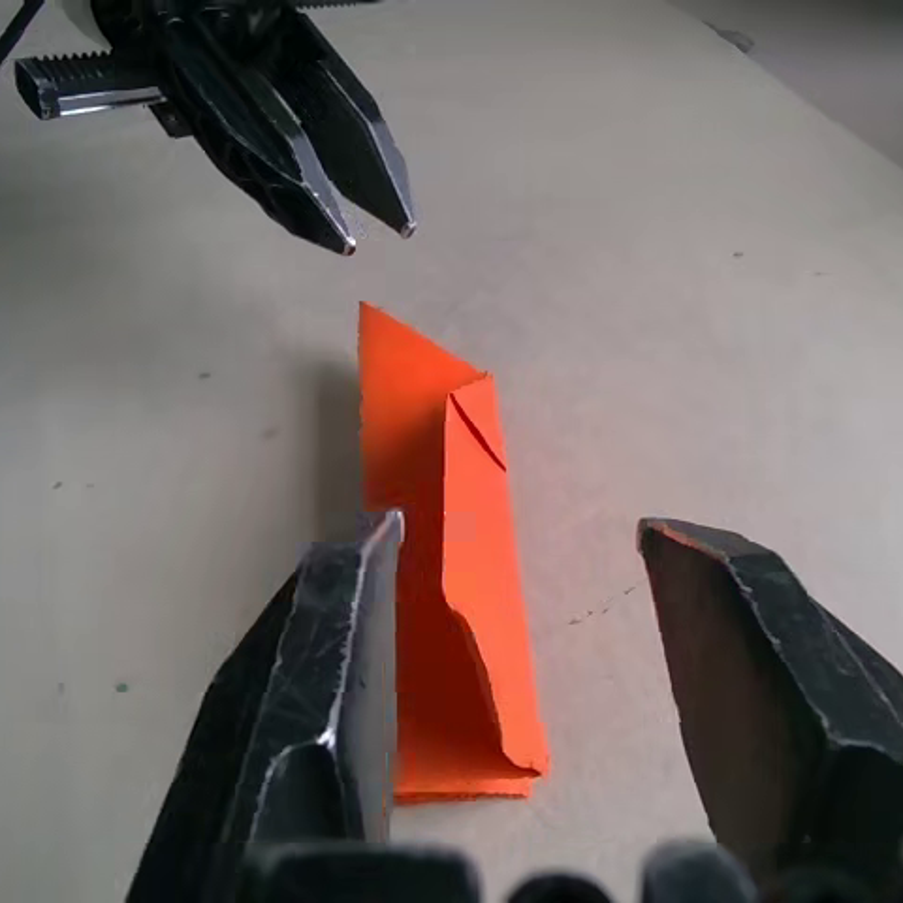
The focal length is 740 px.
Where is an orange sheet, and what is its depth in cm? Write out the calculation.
Pixel: (411, 396)
Edges: (426, 338), (473, 797)
Size in the image = √((473 - 426)² + (797 - 338)²) = 461 px
Real size ≈ 12.4 cm
Depth = focal length × real size / size in the image = 740 × 12.4 / 461 = 19.9 cm
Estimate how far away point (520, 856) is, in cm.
15.4
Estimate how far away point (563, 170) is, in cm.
31.6
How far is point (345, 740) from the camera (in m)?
0.061
